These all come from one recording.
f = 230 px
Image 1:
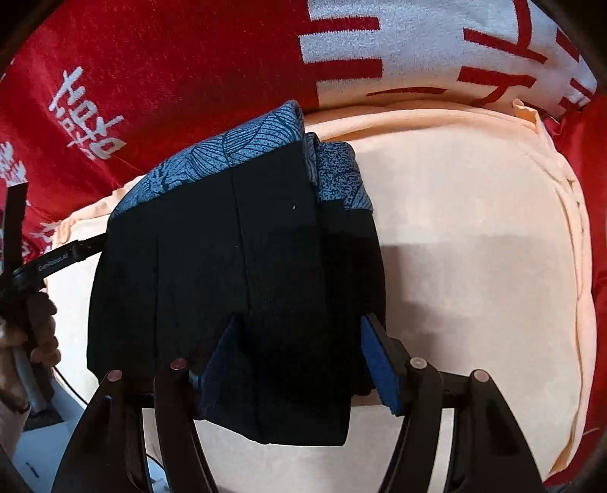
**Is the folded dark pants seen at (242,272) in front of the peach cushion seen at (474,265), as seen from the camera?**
Yes

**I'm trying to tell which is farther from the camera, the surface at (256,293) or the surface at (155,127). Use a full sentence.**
Comparing the surface at (256,293) with the surface at (155,127), the object at greater depth is the surface at (155,127).

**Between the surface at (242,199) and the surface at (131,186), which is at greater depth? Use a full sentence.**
Of the surface at (242,199) and the surface at (131,186), the more distant from the viewpoint is the surface at (131,186).

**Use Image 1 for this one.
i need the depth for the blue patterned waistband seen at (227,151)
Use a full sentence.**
The distance between the lens and the blue patterned waistband seen at (227,151) is 121 mm.

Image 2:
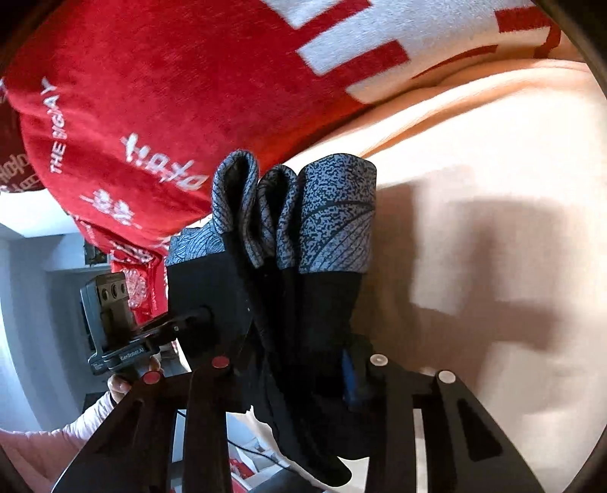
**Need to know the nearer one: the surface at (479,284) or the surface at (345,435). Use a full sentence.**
Looking at the surface at (479,284) and the surface at (345,435), what sits nearer the lens is the surface at (345,435).

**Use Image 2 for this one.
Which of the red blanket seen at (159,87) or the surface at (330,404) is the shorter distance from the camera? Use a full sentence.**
For the red blanket seen at (159,87) versus the surface at (330,404), closer to the camera is the surface at (330,404).

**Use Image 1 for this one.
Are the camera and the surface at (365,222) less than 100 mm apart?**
No

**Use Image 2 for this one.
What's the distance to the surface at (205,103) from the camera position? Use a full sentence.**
From the lens, the surface at (205,103) is about 146 mm away.

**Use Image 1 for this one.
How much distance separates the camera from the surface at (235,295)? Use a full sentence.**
The surface at (235,295) lies at roughly 115 mm from the camera.

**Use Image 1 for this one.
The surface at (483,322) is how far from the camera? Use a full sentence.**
The camera depth at the surface at (483,322) is 125 mm.

